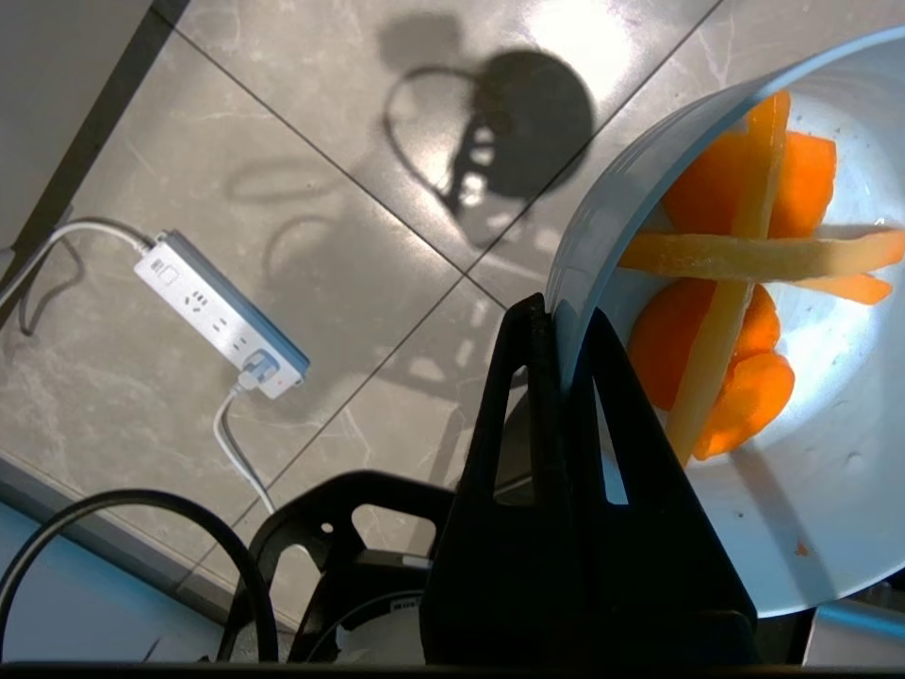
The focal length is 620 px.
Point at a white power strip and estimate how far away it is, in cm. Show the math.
Location: (180, 274)
Opposite edges: (152, 248), (295, 383)
Size in the image = sqrt((295 - 152)^2 + (383 - 248)^2) = 197 px
Real size: about 20.6 cm
Depth = focal length * real size / size in the image = 620 * 20.6 / 197 = 64.8 cm
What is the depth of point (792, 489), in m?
0.186
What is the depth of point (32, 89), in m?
0.415
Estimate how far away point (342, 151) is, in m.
0.625
